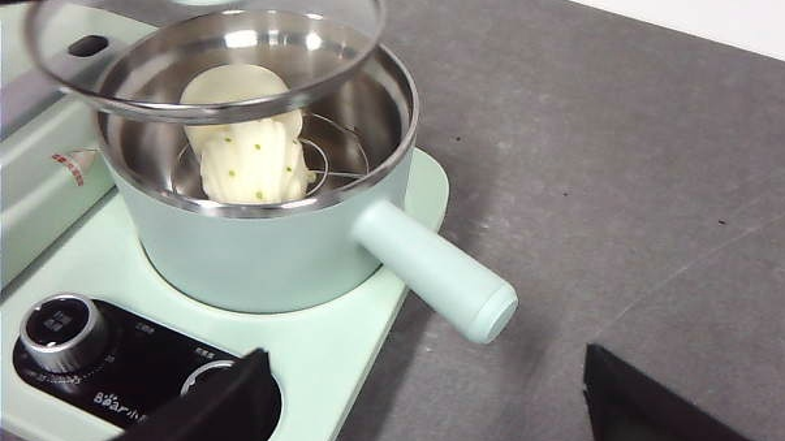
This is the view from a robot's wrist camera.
Which way, left or right, should the lid be dragged across the image to reach the knob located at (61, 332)?
A: right
B: left
B

Ignoring horizontal offset, is the lid down or up from the knob in the frame?
A: down
B: up
B

